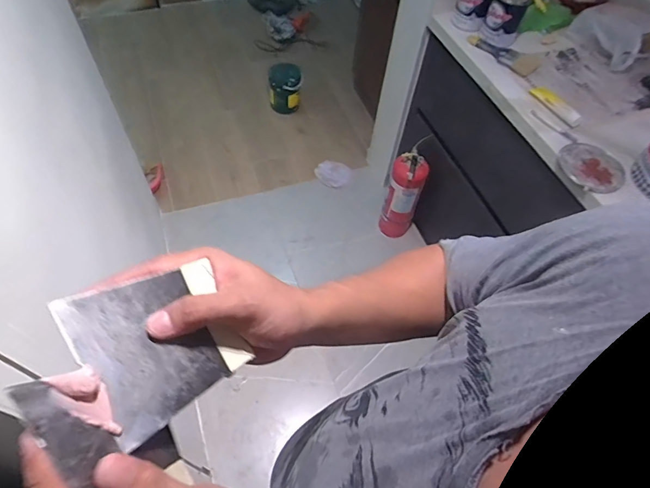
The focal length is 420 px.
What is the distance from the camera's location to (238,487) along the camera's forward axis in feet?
4.649

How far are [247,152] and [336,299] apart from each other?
2163 millimetres

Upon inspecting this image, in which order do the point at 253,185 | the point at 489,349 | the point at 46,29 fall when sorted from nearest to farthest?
the point at 489,349
the point at 46,29
the point at 253,185

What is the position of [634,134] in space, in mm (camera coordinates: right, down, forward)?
(784, -278, 1075)

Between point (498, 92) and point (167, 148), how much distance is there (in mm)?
1889

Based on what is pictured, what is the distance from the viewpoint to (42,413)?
8.20 inches

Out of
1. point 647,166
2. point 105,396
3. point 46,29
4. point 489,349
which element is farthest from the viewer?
point 46,29

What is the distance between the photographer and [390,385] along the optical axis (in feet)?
1.269

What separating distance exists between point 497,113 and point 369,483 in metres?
1.148

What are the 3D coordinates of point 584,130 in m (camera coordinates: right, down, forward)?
(0.684, -0.297, 1.115)

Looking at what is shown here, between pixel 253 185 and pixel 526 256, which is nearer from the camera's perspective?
pixel 526 256

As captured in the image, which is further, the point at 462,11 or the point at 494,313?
the point at 462,11

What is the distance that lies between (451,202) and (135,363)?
1503mm

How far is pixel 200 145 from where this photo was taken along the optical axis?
8.013 ft

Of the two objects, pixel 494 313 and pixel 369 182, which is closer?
pixel 494 313

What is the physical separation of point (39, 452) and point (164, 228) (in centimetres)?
186.1

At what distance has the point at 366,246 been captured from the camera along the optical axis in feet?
6.472

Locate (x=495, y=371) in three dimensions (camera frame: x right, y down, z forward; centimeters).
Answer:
(11.2, 8.4, 28.0)

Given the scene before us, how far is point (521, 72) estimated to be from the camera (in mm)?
1229

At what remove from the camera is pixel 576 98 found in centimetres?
118.2

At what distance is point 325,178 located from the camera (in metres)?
2.223

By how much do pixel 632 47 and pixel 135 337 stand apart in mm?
1490

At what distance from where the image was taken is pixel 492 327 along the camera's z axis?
302mm
